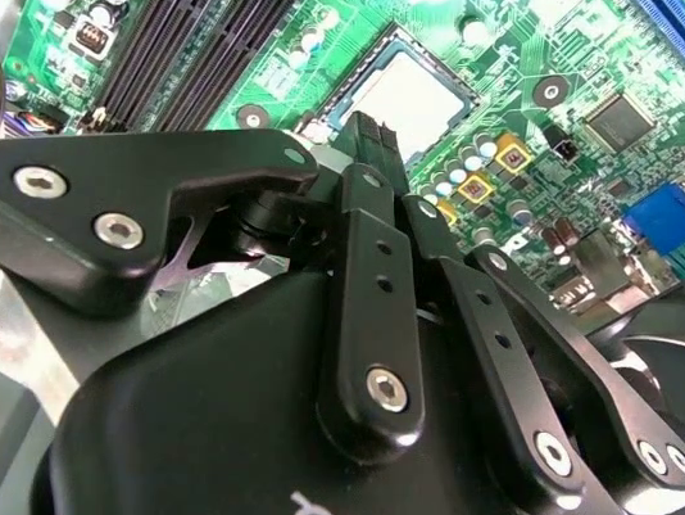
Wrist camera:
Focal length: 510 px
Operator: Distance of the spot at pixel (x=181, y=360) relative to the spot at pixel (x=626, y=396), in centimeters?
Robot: 9 cm
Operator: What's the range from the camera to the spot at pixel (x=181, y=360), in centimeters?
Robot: 6 cm
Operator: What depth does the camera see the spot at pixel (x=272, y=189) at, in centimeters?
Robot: 11 cm
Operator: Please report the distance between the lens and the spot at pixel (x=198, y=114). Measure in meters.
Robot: 0.18 m
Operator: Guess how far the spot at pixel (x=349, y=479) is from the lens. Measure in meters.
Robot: 0.06 m
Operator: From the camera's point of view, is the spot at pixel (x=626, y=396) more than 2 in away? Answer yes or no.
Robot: Yes
